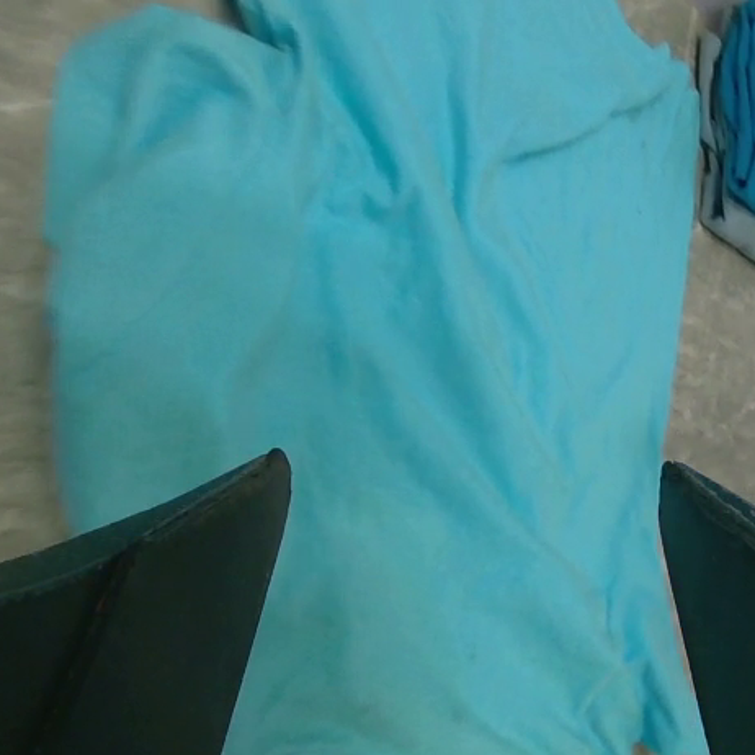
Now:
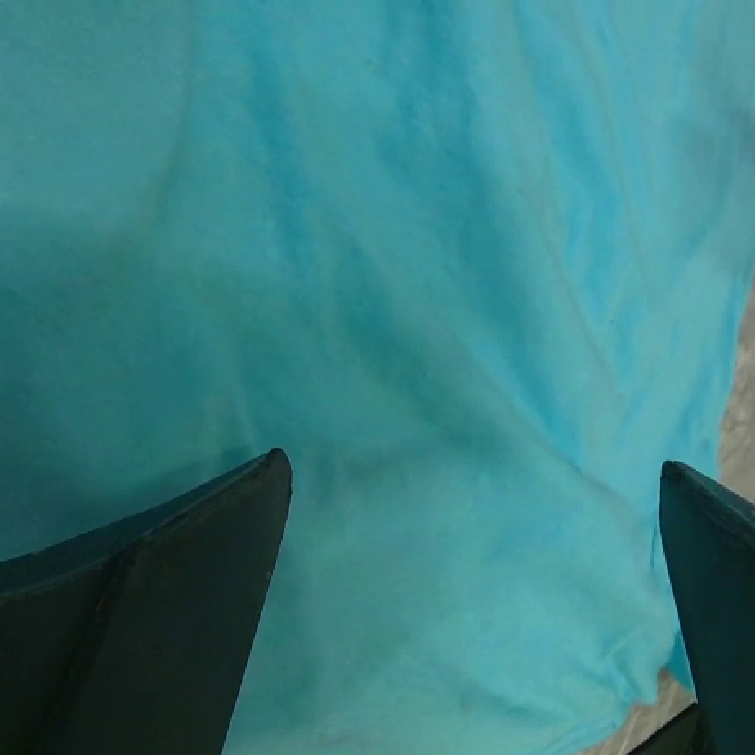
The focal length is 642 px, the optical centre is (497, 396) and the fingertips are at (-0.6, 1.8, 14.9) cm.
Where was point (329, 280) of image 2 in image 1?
[356, 386]
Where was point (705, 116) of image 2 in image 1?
[609, 292]
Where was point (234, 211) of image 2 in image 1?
[304, 348]
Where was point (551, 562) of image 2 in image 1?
[520, 608]
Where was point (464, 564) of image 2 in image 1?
[451, 596]
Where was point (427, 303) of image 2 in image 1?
[417, 403]
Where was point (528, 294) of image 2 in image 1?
[486, 403]
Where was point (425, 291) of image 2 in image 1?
[416, 395]
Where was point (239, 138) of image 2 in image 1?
[310, 307]
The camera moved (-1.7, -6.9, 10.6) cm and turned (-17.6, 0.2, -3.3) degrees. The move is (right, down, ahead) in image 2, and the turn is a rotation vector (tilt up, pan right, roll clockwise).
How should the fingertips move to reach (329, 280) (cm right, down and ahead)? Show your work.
Match in image 1: (356, 386)
Lens distortion: small
Without the rotation = (356, 386) rotated by (17.6, -0.2, 3.3) degrees = (352, 172)
Shift in y = 172 − 280 = -108 px
Pixels from centre = 172 − 396 = -224 px
Depth = (focal length × move down − pixels from centre × move ahead) / shift = (642 × (-6.9) − (-224) × 10.6) / (-108) = (-4429.8 − (-2374.4)) / (-108) = -2055.4 / (-108) = 19.0 cm
Right of the camera = (x − centre x) × depth / focal length = (329 − 497) × 19.0 / 642 = -5.0 cm
Down from the camera = (y − centre y) × depth / focal length = (280 − 396) × 19.0 / 642 = -3.4 cm
Offset = (right, down, depth) − fingertips = (-5.0, -3.4, 19.0) − (-0.6, 1.8, 14.9) = (-4.4, -5.2, 4.1) cm
Between the fingers? no
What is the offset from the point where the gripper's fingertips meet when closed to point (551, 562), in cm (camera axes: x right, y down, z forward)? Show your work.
Match in image 1: (520, 608)
Lens distortion: small
Without the rotation = (520, 608) rotated by (17.6, -0.2, 3.3) degrees = (511, 404)
Shift in y = 404 − 562 = -158 px
Pixels from centre = 404 − 396 = 8 px
Depth = (focal length × move down − pixels from centre × move ahead) / shift = (642 × (-6.9) − 8 × 10.6) / (-158) = (-4429.8 − 84.8) / (-158) = -4514.6 / (-158) = 28.6 cm
Right of the camera = (x − centre x) × depth / focal length = (551 − 497) × 28.6 / 642 = 2.4 cm
Down from the camera = (y − centre y) × depth / focal length = (562 − 396) × 28.6 / 642 = 7.4 cm
Offset = (right, down, depth) − fingertips = (2.4, 7.4, 28.6) − (-0.6, 1.8, 14.9) = (3.0, 5.6, 13.7) cm
Between the fingers? no
